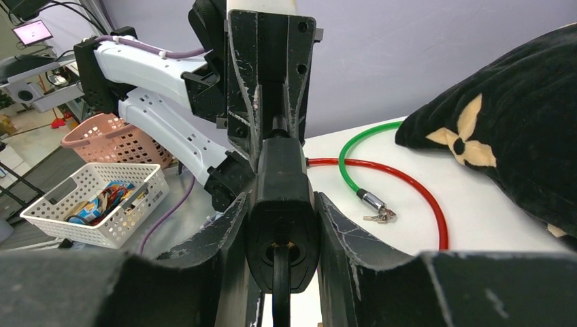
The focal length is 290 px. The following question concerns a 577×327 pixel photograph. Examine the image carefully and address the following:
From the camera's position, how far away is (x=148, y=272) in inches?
1.66

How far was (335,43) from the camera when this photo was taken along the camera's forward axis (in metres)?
0.684

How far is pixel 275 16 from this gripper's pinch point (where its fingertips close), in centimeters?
14.2

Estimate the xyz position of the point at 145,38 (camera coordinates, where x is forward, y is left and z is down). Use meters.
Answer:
(0.691, 0.335, -0.298)

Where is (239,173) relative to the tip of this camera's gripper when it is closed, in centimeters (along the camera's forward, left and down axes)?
(35.3, 8.0, -0.2)

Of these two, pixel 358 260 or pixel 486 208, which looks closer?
pixel 358 260

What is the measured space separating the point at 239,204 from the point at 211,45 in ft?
0.831

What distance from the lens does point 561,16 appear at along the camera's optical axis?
630 millimetres

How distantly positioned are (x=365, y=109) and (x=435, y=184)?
12.29 inches

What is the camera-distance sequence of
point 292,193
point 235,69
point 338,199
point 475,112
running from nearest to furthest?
1. point 292,193
2. point 235,69
3. point 475,112
4. point 338,199

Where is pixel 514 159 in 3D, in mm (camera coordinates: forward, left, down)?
(414, -324, -8)

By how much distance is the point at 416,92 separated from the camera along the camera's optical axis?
744 mm

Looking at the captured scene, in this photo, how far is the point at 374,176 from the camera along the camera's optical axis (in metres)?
0.595

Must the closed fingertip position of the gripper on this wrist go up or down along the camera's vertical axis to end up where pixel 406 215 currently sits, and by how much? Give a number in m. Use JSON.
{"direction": "down", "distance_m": 0.069}

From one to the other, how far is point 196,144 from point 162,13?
0.368m

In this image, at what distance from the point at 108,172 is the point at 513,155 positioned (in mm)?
928

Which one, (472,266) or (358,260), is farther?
(358,260)

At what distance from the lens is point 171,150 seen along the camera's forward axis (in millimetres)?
506

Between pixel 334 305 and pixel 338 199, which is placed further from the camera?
pixel 338 199

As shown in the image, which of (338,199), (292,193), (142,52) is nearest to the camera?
(292,193)

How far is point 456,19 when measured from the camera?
64.1cm

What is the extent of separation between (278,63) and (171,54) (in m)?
0.241

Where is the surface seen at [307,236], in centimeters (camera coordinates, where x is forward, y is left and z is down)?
(10.9, -0.8, 2.7)

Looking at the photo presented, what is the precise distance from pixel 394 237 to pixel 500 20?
0.552 m

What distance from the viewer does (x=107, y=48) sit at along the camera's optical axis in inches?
16.71

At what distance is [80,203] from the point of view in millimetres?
807

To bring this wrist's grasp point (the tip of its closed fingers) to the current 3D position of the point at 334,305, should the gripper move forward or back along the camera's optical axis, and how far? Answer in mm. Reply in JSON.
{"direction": "back", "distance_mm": 61}
